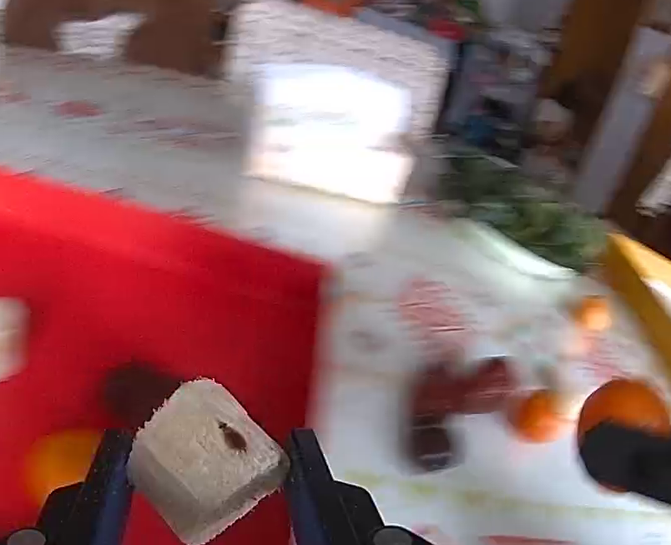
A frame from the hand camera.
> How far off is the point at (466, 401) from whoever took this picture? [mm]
276 mm
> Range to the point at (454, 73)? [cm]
400.1 cm
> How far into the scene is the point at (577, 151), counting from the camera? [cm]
324.9 cm
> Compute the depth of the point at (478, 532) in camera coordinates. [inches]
8.8 in
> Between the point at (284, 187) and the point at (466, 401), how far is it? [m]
0.256 m
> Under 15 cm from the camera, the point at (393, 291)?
No
